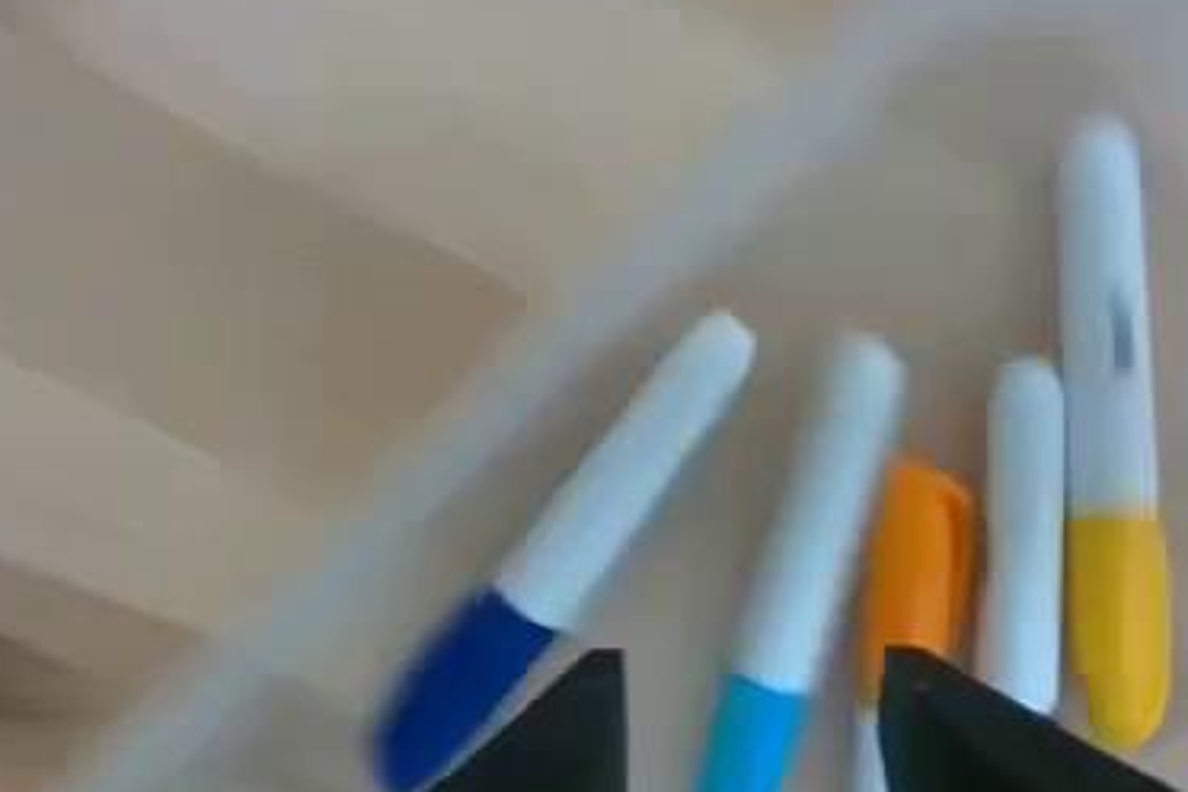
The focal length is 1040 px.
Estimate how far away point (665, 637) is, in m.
0.17
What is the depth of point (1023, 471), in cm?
14.7
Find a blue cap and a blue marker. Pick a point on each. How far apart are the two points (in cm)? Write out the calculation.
Blue cap: pixel (755, 729), depth: about 15.8 cm
Blue marker: pixel (506, 624), depth: about 15.3 cm
Gap across the image: about 4.1 cm
Depth gap = 15.8 - 15.3 = 0.5 cm
Straight-line distance = sqrt(gap across the image^2 + depth gap^2) = sqrt(4.1^2 + 0.5^2) = 4.1 cm
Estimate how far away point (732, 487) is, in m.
0.16
